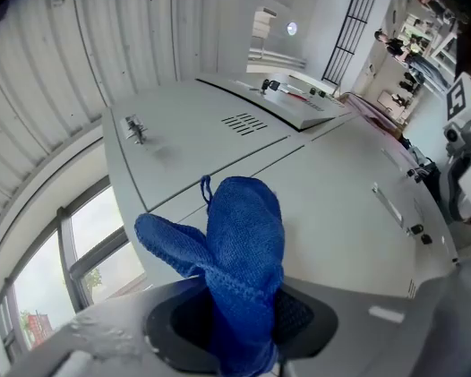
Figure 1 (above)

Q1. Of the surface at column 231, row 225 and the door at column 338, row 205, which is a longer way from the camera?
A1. the door at column 338, row 205

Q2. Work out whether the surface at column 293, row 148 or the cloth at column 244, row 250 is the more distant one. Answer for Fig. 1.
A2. the surface at column 293, row 148

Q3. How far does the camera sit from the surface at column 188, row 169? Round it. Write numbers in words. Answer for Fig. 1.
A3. seventeen centimetres

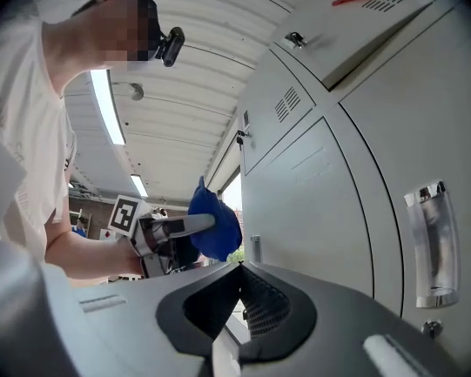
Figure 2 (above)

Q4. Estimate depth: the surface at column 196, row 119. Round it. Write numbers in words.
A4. one hundred eighty-two centimetres

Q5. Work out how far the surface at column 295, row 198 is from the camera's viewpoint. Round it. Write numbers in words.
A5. twenty centimetres

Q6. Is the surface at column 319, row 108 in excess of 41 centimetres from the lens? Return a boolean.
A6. false

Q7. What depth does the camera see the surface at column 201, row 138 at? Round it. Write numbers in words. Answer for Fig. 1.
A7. twenty-one centimetres

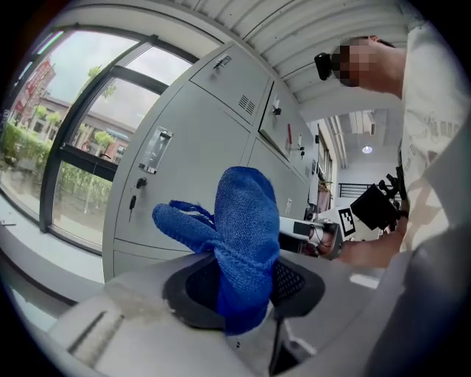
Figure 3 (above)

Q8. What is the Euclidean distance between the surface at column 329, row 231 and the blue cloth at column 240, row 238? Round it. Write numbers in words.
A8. seventeen centimetres

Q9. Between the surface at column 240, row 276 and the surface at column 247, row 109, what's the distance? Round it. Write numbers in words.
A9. forty-seven centimetres

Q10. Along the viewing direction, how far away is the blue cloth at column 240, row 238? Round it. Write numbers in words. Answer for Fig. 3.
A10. eight centimetres

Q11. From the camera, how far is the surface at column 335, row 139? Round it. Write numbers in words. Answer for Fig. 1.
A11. twenty-seven centimetres

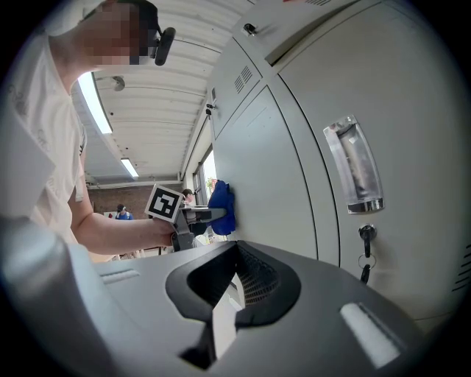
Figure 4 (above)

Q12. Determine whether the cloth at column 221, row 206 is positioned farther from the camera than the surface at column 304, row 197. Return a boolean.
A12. true

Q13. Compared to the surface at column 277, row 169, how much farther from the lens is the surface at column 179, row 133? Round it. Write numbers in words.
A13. two hundred two centimetres

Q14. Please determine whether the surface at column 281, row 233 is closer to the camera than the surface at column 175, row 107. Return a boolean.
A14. true

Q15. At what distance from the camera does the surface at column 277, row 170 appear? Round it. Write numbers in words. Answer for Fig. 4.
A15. eighteen centimetres

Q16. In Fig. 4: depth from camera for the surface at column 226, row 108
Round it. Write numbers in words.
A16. thirty centimetres

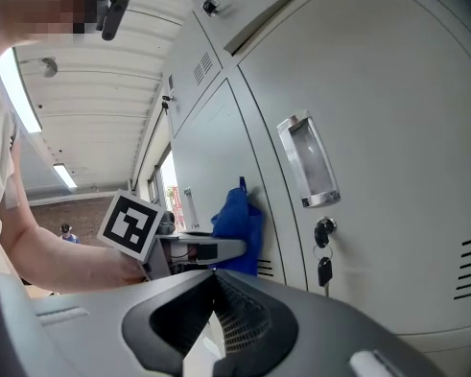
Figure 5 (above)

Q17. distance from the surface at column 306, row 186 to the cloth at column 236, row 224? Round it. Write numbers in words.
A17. ten centimetres

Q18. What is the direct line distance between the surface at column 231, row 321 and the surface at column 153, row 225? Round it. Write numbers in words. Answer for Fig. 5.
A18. twelve centimetres

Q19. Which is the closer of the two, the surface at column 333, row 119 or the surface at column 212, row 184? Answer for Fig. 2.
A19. the surface at column 333, row 119

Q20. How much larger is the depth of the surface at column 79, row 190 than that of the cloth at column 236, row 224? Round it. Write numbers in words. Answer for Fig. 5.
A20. two hundred fifty-one centimetres

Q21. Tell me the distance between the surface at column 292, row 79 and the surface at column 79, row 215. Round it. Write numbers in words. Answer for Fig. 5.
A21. five hundred thirty-nine centimetres

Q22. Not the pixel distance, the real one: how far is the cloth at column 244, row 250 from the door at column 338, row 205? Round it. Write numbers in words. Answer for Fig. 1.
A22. sixteen centimetres

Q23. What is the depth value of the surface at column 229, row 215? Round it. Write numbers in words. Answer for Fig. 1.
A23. nine centimetres

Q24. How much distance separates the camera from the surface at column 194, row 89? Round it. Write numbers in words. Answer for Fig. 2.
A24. one hundred thirty-eight centimetres

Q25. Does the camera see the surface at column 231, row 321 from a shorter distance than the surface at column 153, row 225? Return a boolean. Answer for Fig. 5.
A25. true

